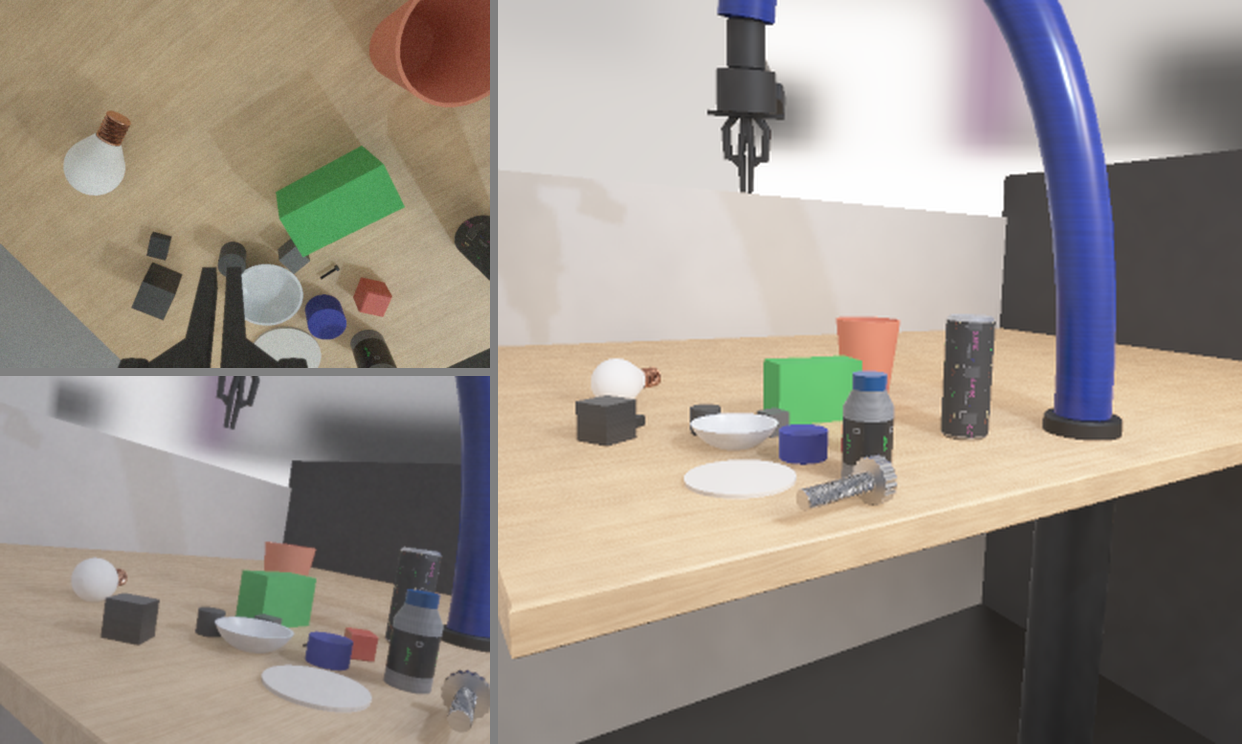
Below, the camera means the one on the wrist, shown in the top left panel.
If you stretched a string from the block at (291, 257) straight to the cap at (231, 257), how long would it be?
6.8 cm
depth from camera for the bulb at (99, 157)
34.7 cm
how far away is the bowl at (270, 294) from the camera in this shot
44.8 cm
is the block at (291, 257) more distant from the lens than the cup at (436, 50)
yep
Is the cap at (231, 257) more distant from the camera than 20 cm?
yep
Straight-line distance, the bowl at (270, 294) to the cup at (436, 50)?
32.2 cm
